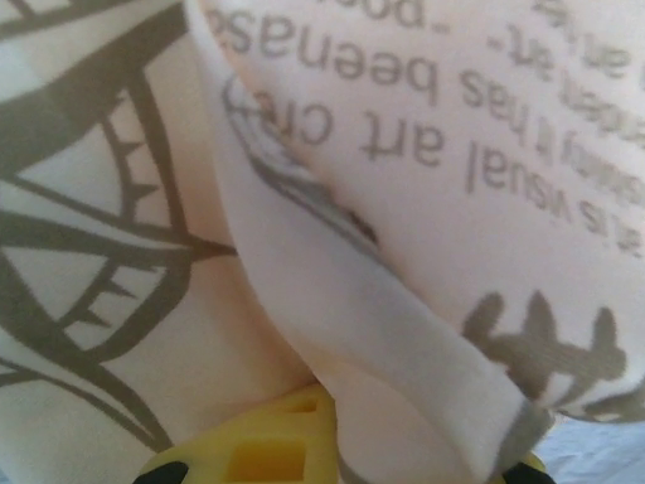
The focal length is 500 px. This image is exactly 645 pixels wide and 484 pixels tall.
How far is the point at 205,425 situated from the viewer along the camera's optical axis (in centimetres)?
8.1

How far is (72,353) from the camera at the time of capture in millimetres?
71

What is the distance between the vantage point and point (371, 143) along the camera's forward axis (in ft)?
0.173

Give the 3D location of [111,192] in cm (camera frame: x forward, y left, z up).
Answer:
(6.2, 2.6, 0.6)

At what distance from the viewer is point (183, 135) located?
0.061 m

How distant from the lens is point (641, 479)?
14.3 centimetres

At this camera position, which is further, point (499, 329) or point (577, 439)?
point (577, 439)

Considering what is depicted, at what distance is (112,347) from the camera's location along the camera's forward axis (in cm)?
7.2

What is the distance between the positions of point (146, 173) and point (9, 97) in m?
0.017

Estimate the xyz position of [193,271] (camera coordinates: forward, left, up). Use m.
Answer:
(0.070, 0.018, -0.004)

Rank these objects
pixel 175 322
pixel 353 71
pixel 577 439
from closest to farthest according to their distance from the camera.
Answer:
pixel 353 71, pixel 175 322, pixel 577 439

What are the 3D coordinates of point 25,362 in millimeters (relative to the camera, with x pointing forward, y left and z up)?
(70, 42, -17)

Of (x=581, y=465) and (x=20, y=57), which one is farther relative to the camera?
(x=581, y=465)

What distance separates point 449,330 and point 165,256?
3.8cm

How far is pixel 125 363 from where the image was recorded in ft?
0.243

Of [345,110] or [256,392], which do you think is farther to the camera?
[256,392]

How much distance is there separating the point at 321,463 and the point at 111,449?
0.039 m

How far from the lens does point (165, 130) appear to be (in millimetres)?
61

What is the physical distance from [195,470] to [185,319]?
2.0cm

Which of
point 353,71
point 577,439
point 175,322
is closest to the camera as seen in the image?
point 353,71

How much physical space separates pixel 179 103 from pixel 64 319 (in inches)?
1.33

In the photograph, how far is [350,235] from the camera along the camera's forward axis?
0.052m

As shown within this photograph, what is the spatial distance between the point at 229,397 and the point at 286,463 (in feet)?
0.051
